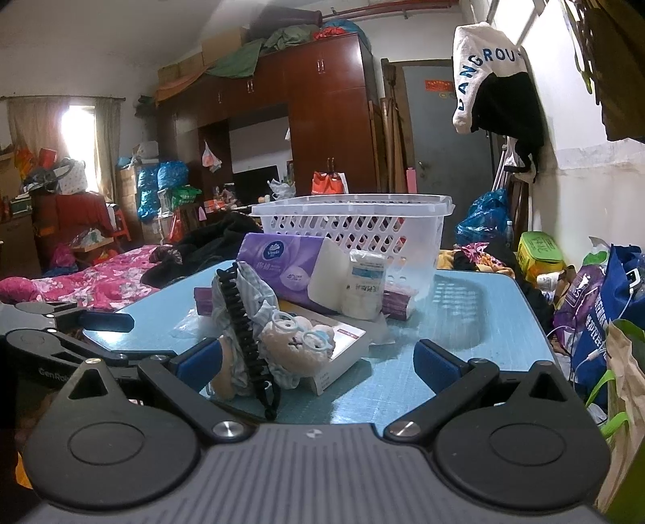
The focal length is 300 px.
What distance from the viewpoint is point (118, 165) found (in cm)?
307.9

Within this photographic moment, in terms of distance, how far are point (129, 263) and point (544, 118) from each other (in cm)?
260.3

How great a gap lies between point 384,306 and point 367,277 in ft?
0.181

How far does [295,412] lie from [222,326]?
0.089 meters

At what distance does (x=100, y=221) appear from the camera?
8.636ft

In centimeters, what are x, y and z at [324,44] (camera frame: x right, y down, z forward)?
(5.3, -210.6, 223.7)

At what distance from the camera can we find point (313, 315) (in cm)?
29.9

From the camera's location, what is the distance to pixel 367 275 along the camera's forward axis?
0.308m

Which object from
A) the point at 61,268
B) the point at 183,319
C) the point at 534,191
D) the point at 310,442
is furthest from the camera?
the point at 61,268

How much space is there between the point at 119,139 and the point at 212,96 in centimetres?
147.3

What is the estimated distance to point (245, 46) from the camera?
2.475 m

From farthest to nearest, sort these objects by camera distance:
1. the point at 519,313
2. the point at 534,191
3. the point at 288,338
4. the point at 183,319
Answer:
the point at 534,191 > the point at 183,319 > the point at 519,313 > the point at 288,338

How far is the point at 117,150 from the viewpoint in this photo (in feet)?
10.024

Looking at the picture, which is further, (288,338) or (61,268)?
(61,268)

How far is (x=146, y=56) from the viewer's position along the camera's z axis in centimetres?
285.9

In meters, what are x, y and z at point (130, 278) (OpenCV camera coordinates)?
(-1.006, 0.043, 1.380)

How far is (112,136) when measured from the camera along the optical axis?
2.945m

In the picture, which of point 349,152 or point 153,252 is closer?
point 153,252

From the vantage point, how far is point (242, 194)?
10.717ft

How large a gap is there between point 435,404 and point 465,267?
1.257 metres

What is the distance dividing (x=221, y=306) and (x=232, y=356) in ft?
0.133

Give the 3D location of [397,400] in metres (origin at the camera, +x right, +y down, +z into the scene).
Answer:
(0.061, 0.101, 0.214)

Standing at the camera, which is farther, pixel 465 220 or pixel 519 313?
pixel 465 220
